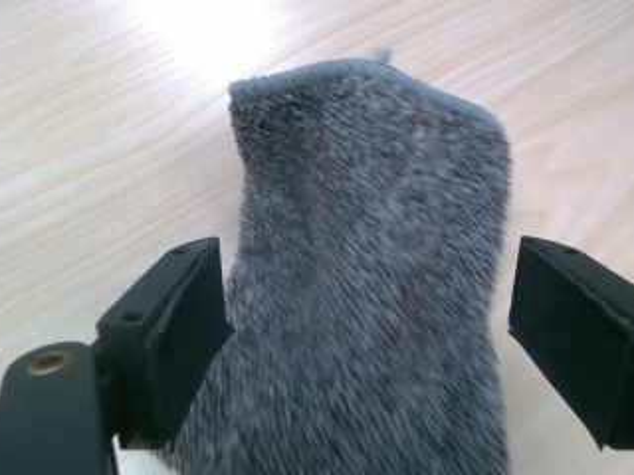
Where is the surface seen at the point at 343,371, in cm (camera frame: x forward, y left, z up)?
(12.7, -0.8, -3.9)

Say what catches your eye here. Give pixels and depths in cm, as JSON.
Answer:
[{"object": "grey sock", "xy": [371, 258], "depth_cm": 14.9}]

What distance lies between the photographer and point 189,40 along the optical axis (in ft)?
0.697

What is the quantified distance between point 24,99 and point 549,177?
0.769ft

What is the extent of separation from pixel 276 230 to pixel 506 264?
0.089 m

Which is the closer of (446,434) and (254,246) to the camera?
(446,434)

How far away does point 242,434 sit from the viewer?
120 millimetres

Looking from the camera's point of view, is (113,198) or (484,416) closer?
(484,416)

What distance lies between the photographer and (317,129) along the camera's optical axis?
17.3 centimetres

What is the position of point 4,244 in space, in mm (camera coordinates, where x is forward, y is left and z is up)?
(166, 120, -3)

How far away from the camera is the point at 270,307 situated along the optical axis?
14.8 centimetres

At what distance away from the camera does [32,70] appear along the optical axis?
0.203 metres

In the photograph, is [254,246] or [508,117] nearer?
[254,246]

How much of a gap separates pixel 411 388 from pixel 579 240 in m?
0.099

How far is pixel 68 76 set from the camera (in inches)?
7.93

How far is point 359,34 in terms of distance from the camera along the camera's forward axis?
0.216 m

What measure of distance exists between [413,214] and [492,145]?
5.1 centimetres

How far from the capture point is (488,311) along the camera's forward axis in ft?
0.476
